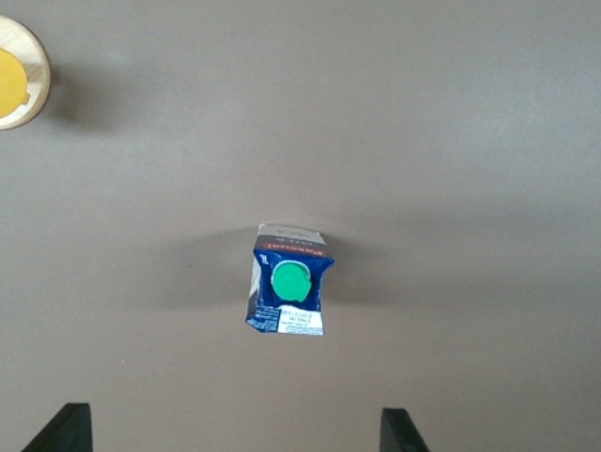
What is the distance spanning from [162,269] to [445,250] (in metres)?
0.36

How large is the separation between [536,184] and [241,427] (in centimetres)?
48.7

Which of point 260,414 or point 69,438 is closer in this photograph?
point 69,438

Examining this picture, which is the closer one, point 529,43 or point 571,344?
point 529,43

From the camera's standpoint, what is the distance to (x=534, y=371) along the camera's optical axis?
25.64 inches

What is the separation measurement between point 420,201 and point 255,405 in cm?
33.9

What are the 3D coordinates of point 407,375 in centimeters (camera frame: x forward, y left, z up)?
(64.4, -14.0, -19.5)

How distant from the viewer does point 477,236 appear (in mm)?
628

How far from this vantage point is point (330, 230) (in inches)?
24.30

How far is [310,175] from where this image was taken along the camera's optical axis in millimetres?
609

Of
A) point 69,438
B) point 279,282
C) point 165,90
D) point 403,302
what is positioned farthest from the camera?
point 403,302

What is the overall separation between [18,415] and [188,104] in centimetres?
47.0

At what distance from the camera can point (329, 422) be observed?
2.119 feet

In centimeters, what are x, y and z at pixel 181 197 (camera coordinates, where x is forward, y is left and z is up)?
(60.3, 14.7, 3.5)

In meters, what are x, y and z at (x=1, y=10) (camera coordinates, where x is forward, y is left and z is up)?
(0.566, 0.353, 0.254)

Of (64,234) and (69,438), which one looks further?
(64,234)

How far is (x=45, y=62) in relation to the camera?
562mm

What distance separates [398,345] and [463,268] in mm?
128

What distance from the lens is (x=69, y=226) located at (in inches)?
23.58

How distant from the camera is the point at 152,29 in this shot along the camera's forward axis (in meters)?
0.58

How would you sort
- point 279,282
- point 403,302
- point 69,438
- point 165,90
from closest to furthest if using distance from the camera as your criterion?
point 69,438, point 279,282, point 165,90, point 403,302

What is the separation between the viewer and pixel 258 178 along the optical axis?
60.6cm

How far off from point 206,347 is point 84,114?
1.071ft
